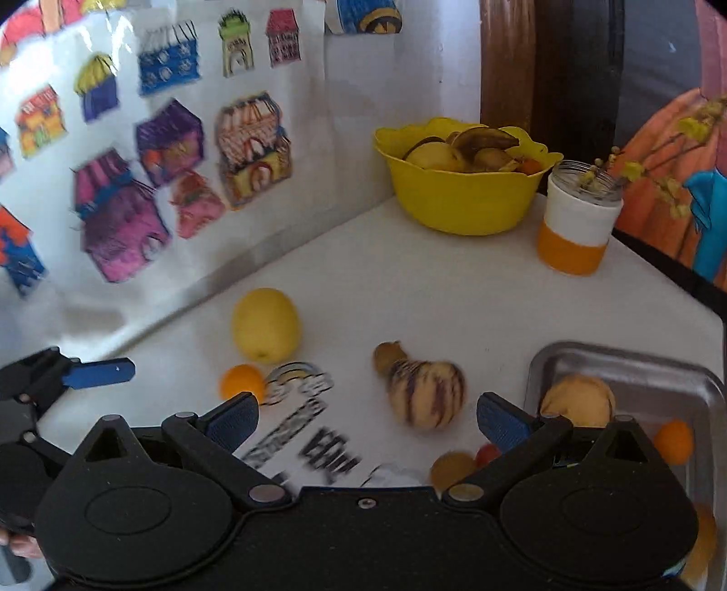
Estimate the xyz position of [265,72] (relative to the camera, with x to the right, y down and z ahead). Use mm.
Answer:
(-93, -218, 241)

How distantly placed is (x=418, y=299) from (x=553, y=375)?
13.6cm

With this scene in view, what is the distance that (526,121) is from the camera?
36.3 cm

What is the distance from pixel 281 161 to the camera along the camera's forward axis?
304 millimetres

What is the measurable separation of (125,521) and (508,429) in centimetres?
10.5

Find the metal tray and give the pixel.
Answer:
[636,364]

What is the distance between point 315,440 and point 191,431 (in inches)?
5.98

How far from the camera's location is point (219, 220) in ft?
0.932

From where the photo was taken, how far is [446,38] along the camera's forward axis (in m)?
0.354

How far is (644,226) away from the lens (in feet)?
1.560

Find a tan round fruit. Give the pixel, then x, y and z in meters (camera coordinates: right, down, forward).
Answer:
(577, 400), at (0.124, 0.051, 0.168)

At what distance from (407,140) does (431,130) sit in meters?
0.047

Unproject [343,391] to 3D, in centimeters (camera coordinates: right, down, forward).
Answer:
(-1.7, 5.6, 24.2)

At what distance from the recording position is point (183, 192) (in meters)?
0.245

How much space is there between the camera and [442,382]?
0.190 metres

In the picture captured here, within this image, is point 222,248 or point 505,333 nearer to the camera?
point 505,333

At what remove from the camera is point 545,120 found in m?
0.397

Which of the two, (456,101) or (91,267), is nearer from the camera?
(91,267)

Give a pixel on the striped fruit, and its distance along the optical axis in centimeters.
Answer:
[427, 393], 18.8 centimeters

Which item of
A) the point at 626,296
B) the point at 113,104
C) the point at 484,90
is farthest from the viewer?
the point at 484,90
